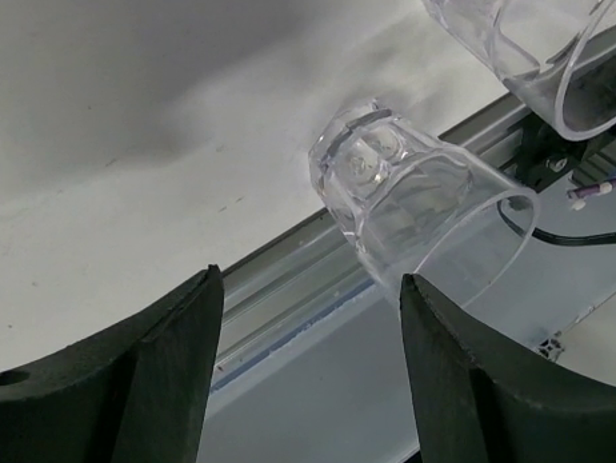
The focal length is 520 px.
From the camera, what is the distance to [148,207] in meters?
0.182

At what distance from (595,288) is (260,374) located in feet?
1.763

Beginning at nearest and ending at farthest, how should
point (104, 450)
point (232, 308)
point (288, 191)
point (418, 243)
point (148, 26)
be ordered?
point (104, 450) → point (148, 26) → point (418, 243) → point (288, 191) → point (232, 308)

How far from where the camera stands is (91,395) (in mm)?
72

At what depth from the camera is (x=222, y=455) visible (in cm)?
35.0

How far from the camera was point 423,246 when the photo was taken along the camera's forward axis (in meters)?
0.162

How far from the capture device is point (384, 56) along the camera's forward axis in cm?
19.3

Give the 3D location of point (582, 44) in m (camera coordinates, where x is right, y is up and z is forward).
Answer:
(0.070, 0.047, 0.128)

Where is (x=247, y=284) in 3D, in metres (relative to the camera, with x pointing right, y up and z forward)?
(-0.027, -0.024, 0.241)

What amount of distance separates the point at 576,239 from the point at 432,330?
0.741 ft

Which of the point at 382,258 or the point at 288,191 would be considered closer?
the point at 382,258

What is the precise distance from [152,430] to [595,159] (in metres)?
0.363

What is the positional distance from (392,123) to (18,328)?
0.154 meters

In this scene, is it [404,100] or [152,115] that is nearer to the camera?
[152,115]

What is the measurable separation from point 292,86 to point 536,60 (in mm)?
79

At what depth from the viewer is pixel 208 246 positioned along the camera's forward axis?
212mm

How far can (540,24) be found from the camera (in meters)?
0.140

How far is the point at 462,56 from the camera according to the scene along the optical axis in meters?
0.217

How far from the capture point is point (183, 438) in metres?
0.114

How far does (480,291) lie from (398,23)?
10.7 cm

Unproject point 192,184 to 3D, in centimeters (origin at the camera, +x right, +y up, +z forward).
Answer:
(-4.0, 1.7, 18.6)

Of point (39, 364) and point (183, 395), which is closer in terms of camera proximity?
point (39, 364)

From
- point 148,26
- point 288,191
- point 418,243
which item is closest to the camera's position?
point 148,26
